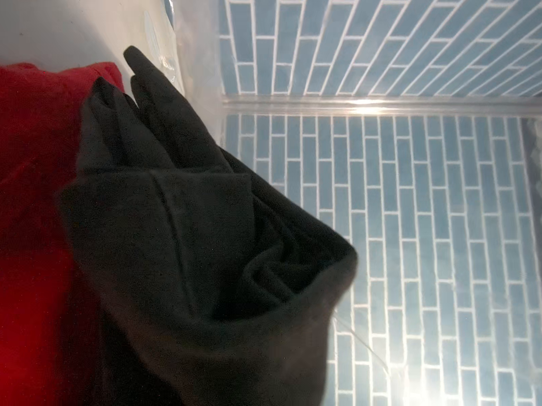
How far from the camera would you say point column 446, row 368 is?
0.542 m
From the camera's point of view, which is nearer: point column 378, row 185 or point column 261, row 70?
point column 261, row 70
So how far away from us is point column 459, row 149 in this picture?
0.631 m
